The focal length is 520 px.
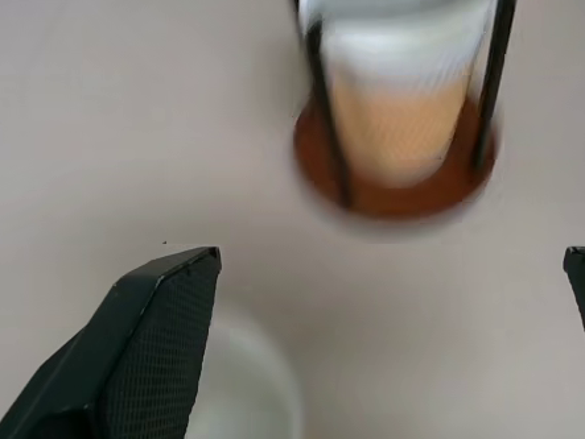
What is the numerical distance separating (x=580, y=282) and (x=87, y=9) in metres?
0.376

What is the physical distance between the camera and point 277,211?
267 millimetres

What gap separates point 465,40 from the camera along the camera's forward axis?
0.184 meters

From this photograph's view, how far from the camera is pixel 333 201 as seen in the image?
0.857ft

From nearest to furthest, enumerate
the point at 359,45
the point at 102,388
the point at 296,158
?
the point at 102,388, the point at 359,45, the point at 296,158

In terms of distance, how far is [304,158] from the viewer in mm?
273

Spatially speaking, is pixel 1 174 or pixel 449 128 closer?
pixel 449 128

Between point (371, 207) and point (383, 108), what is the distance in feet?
0.186

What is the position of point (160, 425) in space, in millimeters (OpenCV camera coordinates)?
(-19, 29, 75)

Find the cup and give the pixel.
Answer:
[244,435]

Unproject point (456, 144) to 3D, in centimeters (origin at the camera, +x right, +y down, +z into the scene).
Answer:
(8.2, -3.8, 25.5)

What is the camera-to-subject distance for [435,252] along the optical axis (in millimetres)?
239

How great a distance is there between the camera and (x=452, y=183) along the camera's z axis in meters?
0.246

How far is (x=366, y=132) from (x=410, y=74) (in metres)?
0.040

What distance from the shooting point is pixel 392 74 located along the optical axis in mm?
192

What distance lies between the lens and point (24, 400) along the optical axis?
0.063 metres

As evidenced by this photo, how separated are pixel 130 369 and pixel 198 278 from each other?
0.092 ft

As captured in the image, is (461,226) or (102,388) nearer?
(102,388)
